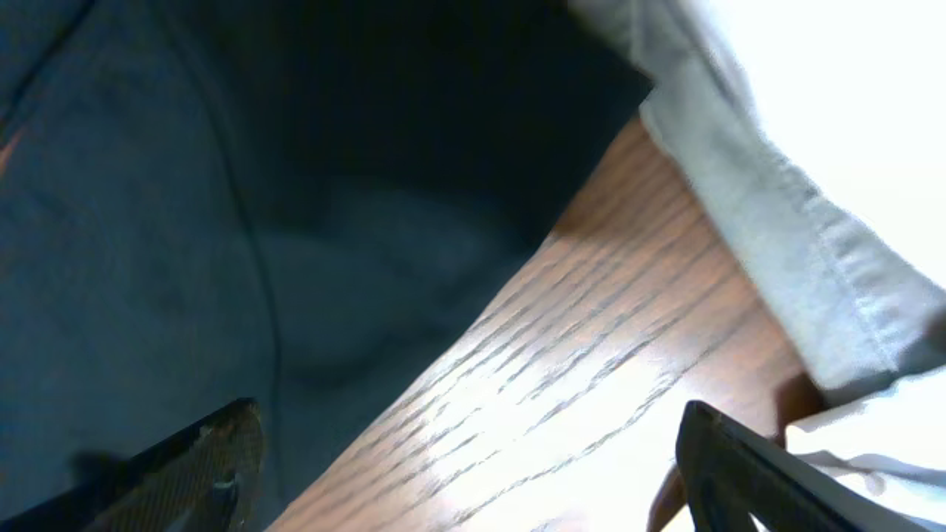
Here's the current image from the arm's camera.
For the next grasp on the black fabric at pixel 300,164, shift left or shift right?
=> left
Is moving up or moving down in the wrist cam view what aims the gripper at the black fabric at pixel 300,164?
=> up
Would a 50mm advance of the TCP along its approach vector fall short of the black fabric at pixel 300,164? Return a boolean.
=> true
